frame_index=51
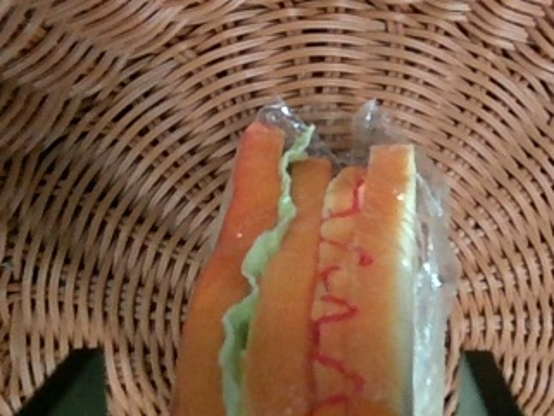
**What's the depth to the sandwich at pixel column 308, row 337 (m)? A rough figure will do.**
0.14 m.

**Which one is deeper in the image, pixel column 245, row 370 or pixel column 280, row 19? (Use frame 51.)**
Pixel column 280, row 19.

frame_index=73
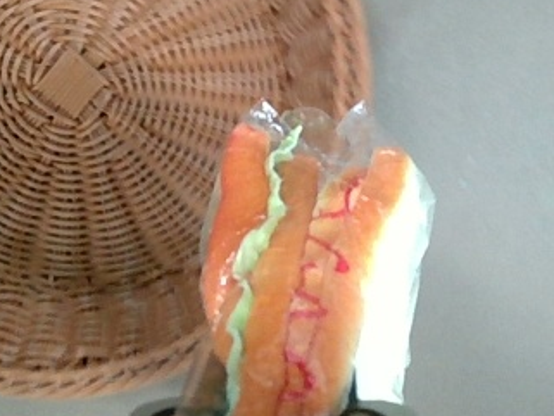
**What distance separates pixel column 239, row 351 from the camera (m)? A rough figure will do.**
0.14 m.

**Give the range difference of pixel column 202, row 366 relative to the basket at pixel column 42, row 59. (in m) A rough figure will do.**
-0.20 m.

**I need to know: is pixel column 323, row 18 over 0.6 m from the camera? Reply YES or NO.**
NO.

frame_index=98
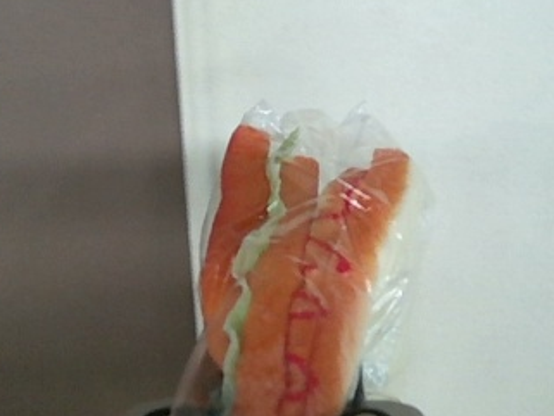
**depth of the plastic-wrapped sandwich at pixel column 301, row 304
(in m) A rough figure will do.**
0.14 m.

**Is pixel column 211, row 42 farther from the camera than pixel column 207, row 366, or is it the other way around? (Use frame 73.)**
Pixel column 211, row 42.

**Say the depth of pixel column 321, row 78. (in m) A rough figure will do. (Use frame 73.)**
0.32 m.

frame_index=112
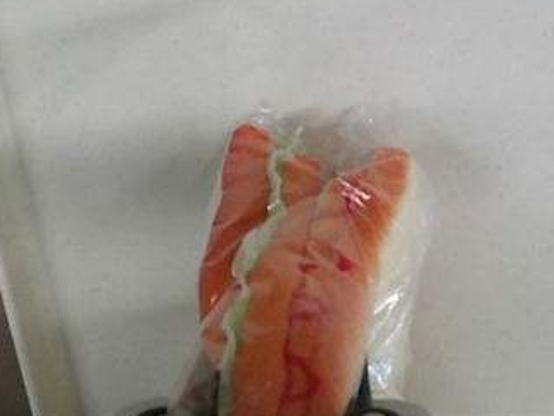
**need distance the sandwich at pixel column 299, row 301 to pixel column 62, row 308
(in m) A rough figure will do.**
0.12 m.

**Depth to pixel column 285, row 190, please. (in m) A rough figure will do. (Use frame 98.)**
0.18 m.

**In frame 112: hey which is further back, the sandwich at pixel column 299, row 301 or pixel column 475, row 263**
Pixel column 475, row 263.

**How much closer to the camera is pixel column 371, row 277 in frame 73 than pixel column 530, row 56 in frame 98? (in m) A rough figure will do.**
0.14 m.

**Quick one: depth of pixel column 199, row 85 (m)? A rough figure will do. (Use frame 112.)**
0.21 m.

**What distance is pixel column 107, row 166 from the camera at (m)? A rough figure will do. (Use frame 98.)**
0.33 m.

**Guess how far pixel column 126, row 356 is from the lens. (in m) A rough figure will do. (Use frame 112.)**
0.24 m.

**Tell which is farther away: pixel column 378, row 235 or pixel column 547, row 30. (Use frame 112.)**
Pixel column 547, row 30.

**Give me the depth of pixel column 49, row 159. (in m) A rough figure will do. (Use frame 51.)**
0.22 m.

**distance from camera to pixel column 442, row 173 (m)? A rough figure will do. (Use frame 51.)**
0.22 m.

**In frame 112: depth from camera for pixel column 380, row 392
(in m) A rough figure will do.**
0.16 m.

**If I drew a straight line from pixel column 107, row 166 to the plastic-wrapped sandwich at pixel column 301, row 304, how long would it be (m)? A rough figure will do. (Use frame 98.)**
0.22 m.

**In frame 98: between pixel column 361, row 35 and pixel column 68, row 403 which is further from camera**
Pixel column 68, row 403.

